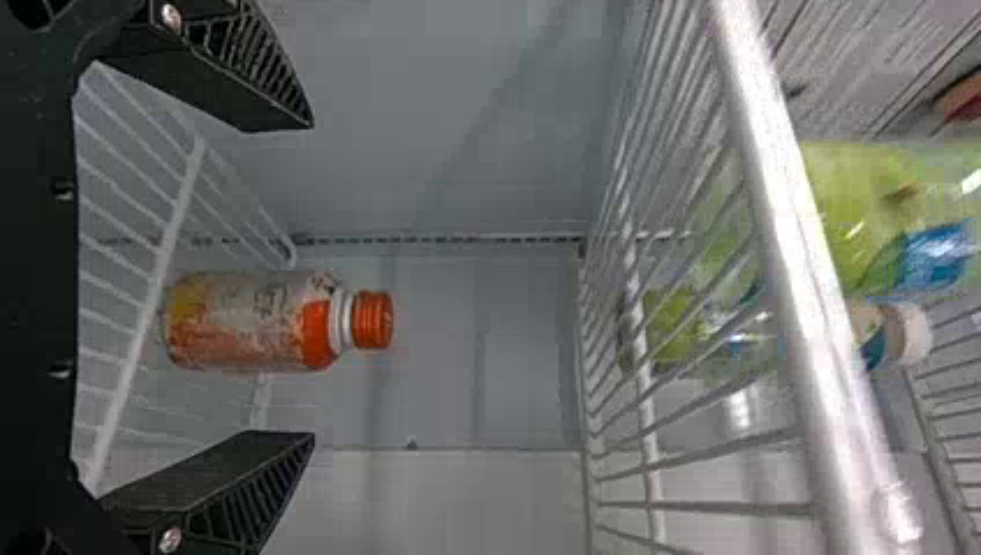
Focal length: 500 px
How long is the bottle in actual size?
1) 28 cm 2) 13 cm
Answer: 2) 13 cm
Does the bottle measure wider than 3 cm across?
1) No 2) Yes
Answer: 2) Yes
